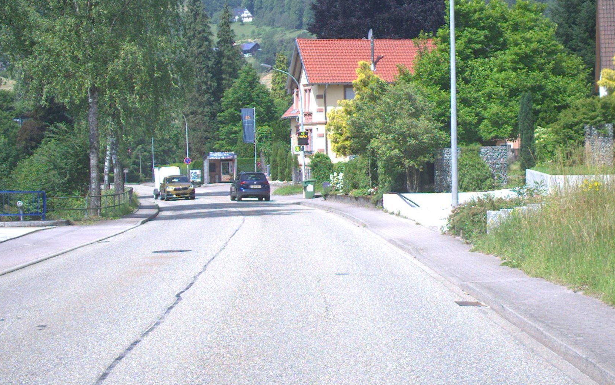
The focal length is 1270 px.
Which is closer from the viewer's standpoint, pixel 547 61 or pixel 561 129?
pixel 561 129

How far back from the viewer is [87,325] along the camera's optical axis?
1315 cm

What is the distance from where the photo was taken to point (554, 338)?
445 inches

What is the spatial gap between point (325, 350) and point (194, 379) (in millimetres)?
1846

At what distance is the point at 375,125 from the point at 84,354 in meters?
40.5

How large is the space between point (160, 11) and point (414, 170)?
1314cm

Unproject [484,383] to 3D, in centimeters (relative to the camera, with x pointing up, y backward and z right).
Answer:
(-139, -935, 130)

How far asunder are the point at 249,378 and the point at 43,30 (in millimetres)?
34739

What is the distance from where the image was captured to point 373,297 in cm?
1574

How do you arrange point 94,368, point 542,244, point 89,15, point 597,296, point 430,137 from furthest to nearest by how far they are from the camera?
point 430,137
point 89,15
point 542,244
point 597,296
point 94,368

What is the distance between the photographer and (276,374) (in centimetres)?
976

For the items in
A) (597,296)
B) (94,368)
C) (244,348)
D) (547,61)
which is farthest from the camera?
(547,61)

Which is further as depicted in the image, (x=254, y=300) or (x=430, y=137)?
(x=430, y=137)

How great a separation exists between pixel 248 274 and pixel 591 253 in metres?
5.62

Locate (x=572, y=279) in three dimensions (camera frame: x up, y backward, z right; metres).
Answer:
(-1.07, -15.72, 3.29)

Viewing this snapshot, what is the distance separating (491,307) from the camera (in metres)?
14.5

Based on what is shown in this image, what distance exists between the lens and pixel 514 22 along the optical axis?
56.8 meters

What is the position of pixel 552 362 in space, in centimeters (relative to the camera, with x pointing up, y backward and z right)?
(-140, -1047, 203)

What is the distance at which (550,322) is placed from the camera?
12.2 metres

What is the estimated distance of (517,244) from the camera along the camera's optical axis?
21294 mm

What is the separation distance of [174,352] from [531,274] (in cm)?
831

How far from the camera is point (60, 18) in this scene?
1721 inches

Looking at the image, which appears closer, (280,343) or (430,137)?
(280,343)
